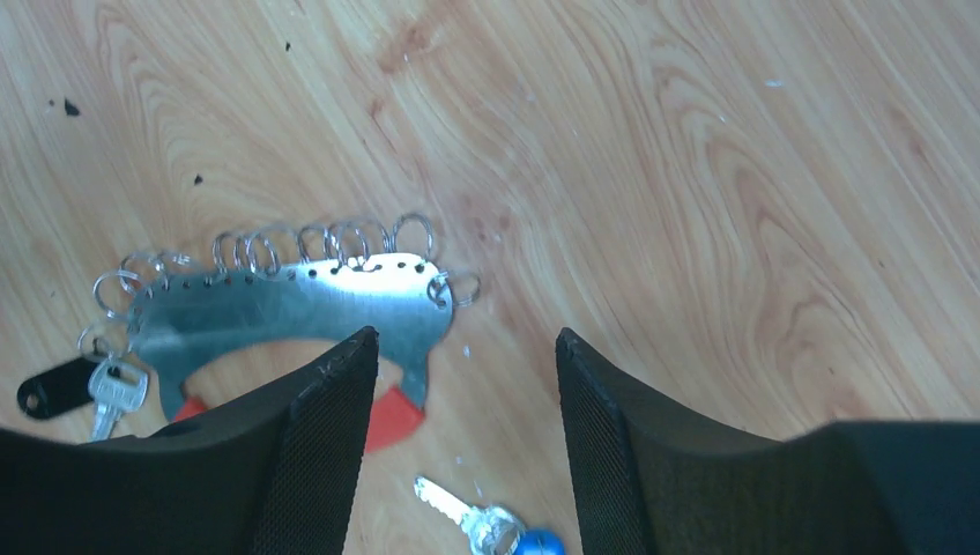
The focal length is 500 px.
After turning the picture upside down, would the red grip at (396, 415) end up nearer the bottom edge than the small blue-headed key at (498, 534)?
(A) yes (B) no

A

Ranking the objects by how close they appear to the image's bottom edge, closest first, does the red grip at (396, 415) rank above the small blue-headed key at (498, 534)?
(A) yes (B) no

B

